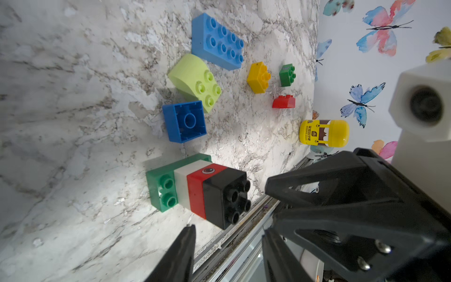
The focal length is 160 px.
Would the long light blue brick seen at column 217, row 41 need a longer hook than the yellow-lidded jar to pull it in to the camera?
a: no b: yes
a: no

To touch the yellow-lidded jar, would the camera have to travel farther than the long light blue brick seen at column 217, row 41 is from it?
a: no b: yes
b: yes

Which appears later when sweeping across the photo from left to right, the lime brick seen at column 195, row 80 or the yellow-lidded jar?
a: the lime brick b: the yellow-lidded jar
b: the yellow-lidded jar

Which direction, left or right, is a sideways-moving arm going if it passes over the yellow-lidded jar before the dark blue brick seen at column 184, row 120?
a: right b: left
b: left

